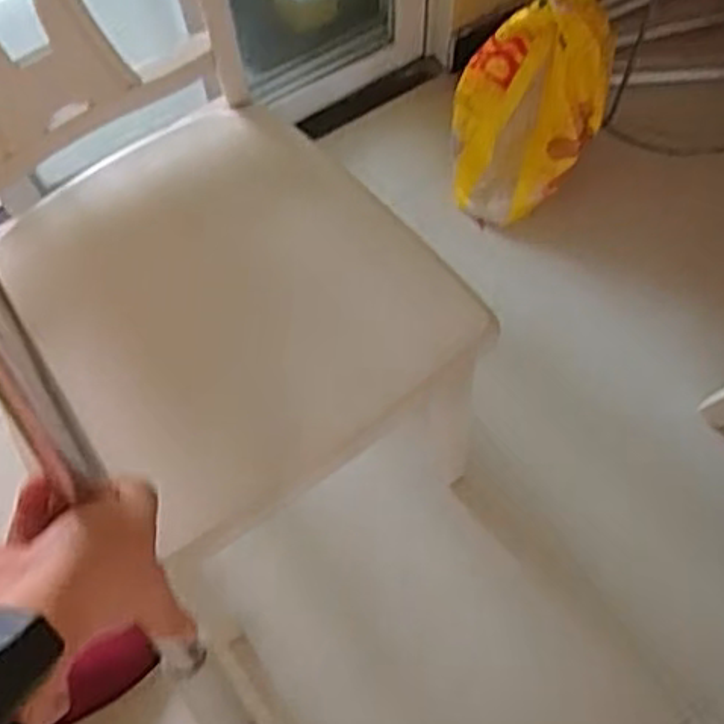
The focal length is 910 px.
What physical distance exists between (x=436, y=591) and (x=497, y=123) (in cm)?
66.0

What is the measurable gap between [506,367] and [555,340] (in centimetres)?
8.4

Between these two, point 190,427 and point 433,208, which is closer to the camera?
point 190,427

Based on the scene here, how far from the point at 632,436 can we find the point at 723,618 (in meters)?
0.266

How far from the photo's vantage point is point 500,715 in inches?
44.99

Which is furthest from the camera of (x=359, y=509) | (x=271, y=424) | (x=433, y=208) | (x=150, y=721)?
(x=433, y=208)

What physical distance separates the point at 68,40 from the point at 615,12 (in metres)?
1.087

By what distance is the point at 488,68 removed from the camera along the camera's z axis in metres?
1.255

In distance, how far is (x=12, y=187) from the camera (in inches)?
34.31

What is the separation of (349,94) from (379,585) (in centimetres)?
79.4

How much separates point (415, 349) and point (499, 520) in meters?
0.493

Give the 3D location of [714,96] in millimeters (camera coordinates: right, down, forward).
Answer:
(581, -440, 1491)

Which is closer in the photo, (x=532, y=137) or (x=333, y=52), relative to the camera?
(x=532, y=137)

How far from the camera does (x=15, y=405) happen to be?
0.397 m

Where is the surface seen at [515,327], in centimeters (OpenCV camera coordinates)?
(22.3, -5.1, 132.3)

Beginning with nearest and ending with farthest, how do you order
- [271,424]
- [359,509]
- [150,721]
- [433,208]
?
[271,424], [150,721], [359,509], [433,208]

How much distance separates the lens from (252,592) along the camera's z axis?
1241mm

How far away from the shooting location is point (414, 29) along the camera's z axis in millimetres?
1500

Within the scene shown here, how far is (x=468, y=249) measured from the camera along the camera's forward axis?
139.0cm

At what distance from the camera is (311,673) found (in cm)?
119.1

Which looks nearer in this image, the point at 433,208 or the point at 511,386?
the point at 511,386

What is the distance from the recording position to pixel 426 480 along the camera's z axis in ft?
4.179

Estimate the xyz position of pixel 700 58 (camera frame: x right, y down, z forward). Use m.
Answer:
(0.567, -0.510, 1.511)
